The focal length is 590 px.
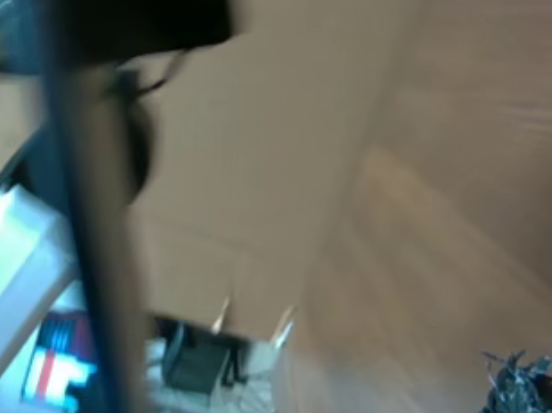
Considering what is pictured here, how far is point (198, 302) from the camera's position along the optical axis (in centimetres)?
92.6

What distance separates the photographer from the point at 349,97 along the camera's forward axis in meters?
0.85

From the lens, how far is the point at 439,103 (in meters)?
0.70

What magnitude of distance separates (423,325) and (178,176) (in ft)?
1.37

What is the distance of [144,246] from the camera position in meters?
0.88

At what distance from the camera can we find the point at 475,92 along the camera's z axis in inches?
24.77

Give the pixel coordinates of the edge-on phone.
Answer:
(87, 167)

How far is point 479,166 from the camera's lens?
0.58 metres

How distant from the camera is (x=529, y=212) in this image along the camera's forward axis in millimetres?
495

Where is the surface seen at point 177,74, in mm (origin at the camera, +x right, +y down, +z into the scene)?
(-139, -185, 799)

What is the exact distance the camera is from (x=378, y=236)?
2.402 ft

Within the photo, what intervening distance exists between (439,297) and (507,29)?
27.8 centimetres

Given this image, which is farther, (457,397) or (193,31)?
(457,397)

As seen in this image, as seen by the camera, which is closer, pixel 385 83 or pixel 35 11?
pixel 35 11

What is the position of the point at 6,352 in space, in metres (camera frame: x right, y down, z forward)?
(-0.142, 0.077, 0.295)

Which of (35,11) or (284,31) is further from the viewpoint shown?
(284,31)

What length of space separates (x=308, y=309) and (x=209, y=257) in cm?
16.8

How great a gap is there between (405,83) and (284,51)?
0.553ft
